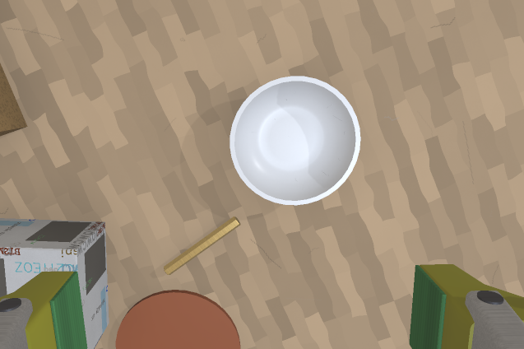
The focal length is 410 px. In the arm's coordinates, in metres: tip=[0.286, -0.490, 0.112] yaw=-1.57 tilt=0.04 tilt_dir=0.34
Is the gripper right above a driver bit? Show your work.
Driver bit: pixel (201, 245)
Spot straight below the gripper: (244, 175)
Error right in the picture ≈ -0.031 m
Error up in the picture ≈ -0.053 m
Picture right, in the arm's axes = (cos(yaw), sin(yaw)) = (cos(-1.57), sin(-1.57)) = (0.001, -1.000)
Picture up, in the arm's axes = (-sin(yaw), cos(yaw)) = (1.000, 0.001)
Move = error right × picture right + error up × picture up = -0.031 × (0.001, -1.000) + (-0.053) × (1.000, 0.001) = (-0.053, 0.031) m
New position = tip + move = (0.286, -0.490) + (-0.053, 0.031) = (0.233, -0.459) m
Distance to move = √((-0.053)² + 0.031²) = 0.061 m
Lined up (within 0.02 m)? 0.061 ≥ 0.02, so no
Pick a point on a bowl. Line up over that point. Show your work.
Bowl: pixel (294, 140)
Spot straight below the gripper: (244, 175)
Error right in the picture ≈ 0.034 m
Error up in the picture ≈ 0.020 m
Picture right, in the arm's axes = (cos(yaw), sin(yaw)) = (cos(-1.57), sin(-1.57)) = (0.001, -1.000)
Picture up, in the arm's axes = (-sin(yaw), cos(yaw)) = (1.000, 0.001)
Move = error right × picture right + error up × picture up = 0.034 × (0.001, -1.000) + 0.020 × (1.000, 0.001) = (0.020, -0.034) m
New position = tip + move = (0.286, -0.490) + (0.020, -0.034) = (0.306, -0.524) m
Distance to move = √(0.020² + (-0.034)²) = 0.039 m
Lined up already (within 0.02 m)? 0.039 ≥ 0.02, so no
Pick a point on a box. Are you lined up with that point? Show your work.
Box: pixel (23, 255)
Spot straight below the gripper: (244, 175)
Error right in the picture ≈ -0.133 m
Error up in the picture ≈ -0.039 m
Picture right, in the arm's axes = (cos(yaw), sin(yaw)) = (cos(-1.57), sin(-1.57)) = (0.001, -1.000)
Picture up, in the arm's axes = (-sin(yaw), cos(yaw)) = (1.000, 0.001)
Move = error right × picture right + error up × picture up = -0.133 × (0.001, -1.000) + (-0.039) × (1.000, 0.001) = (-0.039, 0.133) m
New position = tip + move = (0.286, -0.490) + (-0.039, 0.133) = (0.247, -0.357) m
Distance to move = √((-0.039)² + 0.133²) = 0.139 m
Lined up (within 0.02 m)? 0.139 ≥ 0.02, so no
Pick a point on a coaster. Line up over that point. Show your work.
Coaster: pixel (178, 343)
Spot straight below the gripper: (244, 175)
Error right in the picture ≈ -0.052 m
Error up in the picture ≈ -0.131 m
Picture right, in the arm's axes = (cos(yaw), sin(yaw)) = (cos(-1.57), sin(-1.57)) = (0.001, -1.000)
Picture up, in the arm's axes = (-sin(yaw), cos(yaw)) = (1.000, 0.001)
Move = error right × picture right + error up × picture up = -0.052 × (0.001, -1.000) + (-0.131) × (1.000, 0.001) = (-0.131, 0.052) m
New position = tip + move = (0.286, -0.490) + (-0.131, 0.052) = (0.155, -0.438) m
Distance to move = √((-0.131)² + 0.052²) = 0.141 m
Lined up already (within 0.02 m)? 0.141 ≥ 0.02, so no
